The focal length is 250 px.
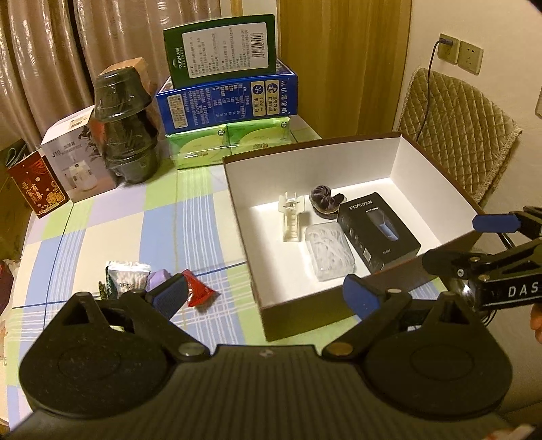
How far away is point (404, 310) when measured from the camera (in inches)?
3.03

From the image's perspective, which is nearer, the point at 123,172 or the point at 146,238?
the point at 146,238

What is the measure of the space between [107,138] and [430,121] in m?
0.863

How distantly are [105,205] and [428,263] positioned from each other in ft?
1.836

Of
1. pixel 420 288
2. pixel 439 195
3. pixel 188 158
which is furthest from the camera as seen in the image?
pixel 188 158

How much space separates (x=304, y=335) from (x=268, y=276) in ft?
0.324

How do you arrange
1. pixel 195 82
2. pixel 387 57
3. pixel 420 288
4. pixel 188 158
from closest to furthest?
pixel 420 288 → pixel 195 82 → pixel 188 158 → pixel 387 57

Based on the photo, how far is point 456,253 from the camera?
12.8 cm

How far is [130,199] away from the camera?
47.2 cm

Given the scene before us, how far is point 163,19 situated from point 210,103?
1004mm

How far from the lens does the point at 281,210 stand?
1.217ft

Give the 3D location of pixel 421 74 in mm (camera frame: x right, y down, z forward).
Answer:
(488, -443, 589)

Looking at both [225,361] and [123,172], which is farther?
[123,172]

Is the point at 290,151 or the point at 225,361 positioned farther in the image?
the point at 290,151

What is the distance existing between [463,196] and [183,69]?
504 millimetres

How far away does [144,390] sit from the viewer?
42mm

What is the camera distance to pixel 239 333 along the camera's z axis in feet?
0.961

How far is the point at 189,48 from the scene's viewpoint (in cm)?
35.1

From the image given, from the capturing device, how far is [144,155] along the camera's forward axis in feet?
1.501

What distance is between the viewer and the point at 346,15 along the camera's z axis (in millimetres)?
516

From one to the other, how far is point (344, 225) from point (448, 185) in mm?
185

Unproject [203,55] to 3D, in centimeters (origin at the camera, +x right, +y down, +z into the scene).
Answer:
(-11.0, -27.9, 36.5)

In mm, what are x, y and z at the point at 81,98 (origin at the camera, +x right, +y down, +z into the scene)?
(-1020, -646, 1004)
